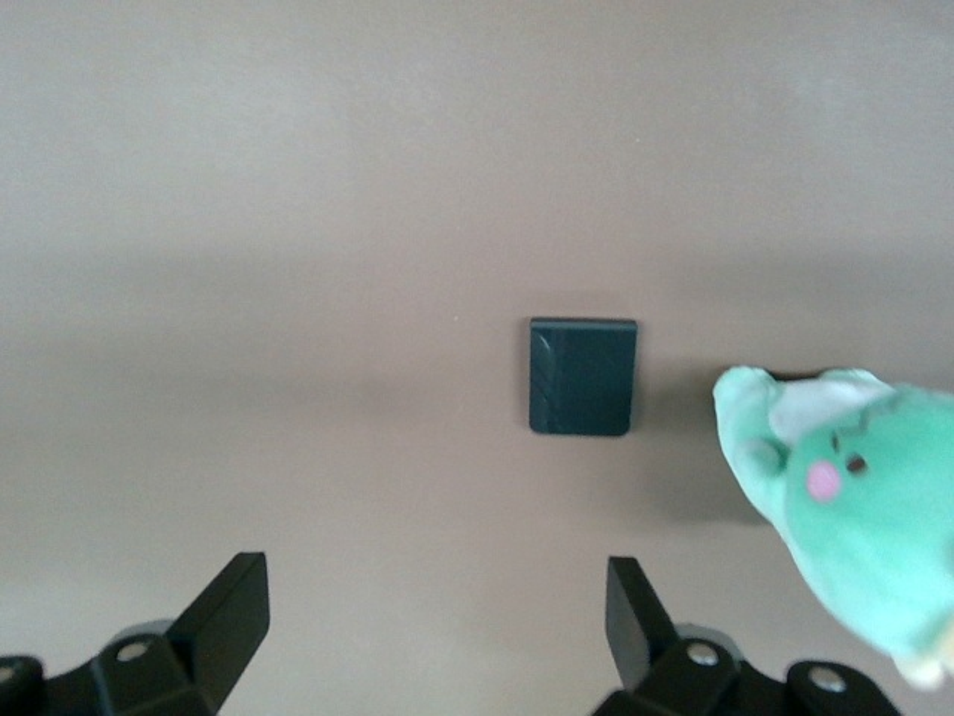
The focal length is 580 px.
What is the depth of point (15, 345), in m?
0.471
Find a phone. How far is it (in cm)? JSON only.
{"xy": [580, 373], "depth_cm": 40.4}
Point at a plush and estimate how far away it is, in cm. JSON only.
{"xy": [857, 515], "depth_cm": 24.3}
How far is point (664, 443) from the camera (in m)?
0.424
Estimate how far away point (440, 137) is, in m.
0.377
